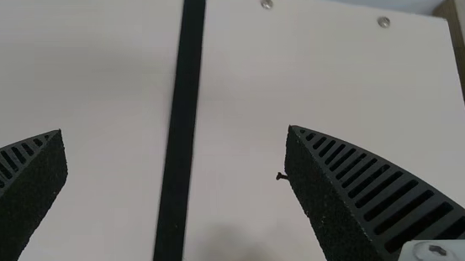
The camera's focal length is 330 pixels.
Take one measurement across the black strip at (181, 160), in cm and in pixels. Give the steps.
Physical span ~ 2.3 cm
Edges: (165, 159), (191, 162)
Span in the image = sqrt((191 - 165)**2 + (162 - 159)**2) = 26 px
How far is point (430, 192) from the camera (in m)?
0.076
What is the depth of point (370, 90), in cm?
33.9
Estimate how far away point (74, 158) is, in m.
0.282
